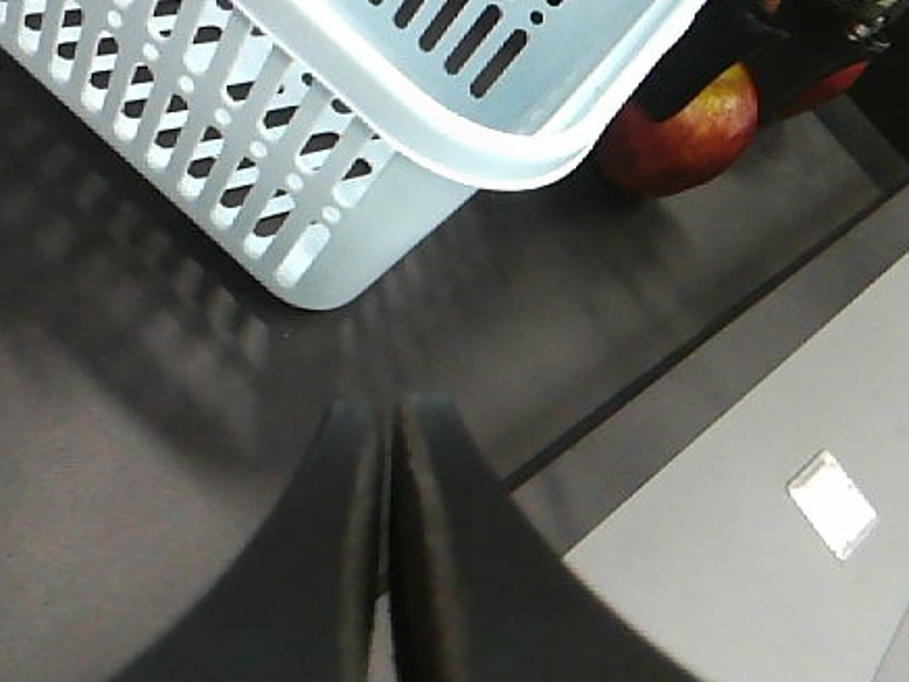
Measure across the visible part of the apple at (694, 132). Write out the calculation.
Actual span ≈ 7.7 cm
Edges: (597, 167), (758, 110)
Apparent span = √((758 - 597)² + (167 - 110)²) = 171 px
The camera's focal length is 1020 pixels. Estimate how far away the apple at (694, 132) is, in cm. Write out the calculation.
Depth = focal length × actual span / apparent span = 1020 × 7.7 / 171 = 45.9 cm
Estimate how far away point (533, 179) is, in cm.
28.6
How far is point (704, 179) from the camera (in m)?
0.48
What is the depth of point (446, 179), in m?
0.30
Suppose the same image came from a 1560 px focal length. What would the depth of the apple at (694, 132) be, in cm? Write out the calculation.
Depth = focal length × actual span / apparent span = 1560 × 7.7 / 171 = 70.2 cm
